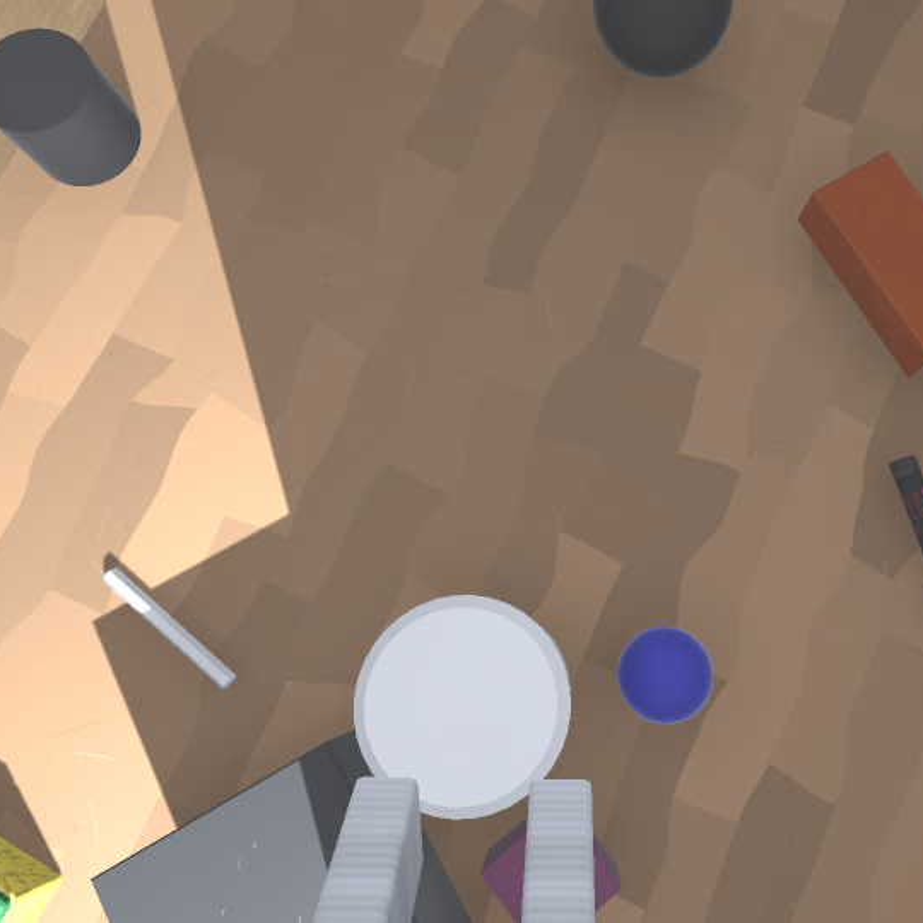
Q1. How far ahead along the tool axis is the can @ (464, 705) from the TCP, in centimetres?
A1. 13.3

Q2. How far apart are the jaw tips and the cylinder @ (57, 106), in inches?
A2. 16.0

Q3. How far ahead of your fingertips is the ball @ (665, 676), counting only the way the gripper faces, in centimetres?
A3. 20.4

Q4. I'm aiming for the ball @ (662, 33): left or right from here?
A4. right

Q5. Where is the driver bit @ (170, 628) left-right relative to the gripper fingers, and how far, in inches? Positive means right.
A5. -6.4

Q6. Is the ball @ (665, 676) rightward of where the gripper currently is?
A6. yep

